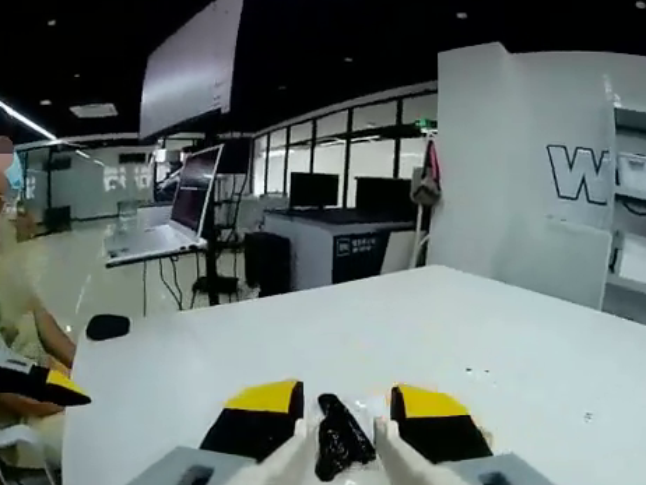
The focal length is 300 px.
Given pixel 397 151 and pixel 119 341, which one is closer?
pixel 119 341

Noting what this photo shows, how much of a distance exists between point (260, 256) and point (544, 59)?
326.2 cm

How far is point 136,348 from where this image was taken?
0.43 meters

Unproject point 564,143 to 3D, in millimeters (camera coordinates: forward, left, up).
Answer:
(1762, -2001, 868)

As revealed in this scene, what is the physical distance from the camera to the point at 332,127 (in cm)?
462.6

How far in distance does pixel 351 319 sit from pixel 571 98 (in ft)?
8.82

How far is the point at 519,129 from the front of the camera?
203.7 centimetres

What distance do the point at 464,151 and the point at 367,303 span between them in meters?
2.26

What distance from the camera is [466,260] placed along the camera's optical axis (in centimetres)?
246.4

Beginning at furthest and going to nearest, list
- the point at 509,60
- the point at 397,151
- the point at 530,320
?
the point at 397,151 > the point at 509,60 > the point at 530,320

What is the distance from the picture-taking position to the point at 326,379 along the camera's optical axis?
1.347ft

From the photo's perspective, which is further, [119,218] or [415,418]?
[119,218]

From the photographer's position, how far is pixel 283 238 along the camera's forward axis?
104.98 inches

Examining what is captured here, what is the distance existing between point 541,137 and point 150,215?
447.1 centimetres

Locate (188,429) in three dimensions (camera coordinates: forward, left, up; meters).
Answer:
(0.275, 0.167, -0.221)

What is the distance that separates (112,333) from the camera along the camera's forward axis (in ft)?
1.46

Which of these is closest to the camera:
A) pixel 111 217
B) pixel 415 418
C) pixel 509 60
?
pixel 415 418

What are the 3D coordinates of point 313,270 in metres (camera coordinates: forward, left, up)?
(2.453, 0.076, -0.233)

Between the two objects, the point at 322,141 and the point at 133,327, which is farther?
the point at 322,141

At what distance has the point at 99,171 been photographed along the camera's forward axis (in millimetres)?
4443

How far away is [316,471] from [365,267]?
2295mm

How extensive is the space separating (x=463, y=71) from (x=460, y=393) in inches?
113.95

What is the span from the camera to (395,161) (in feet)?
12.42
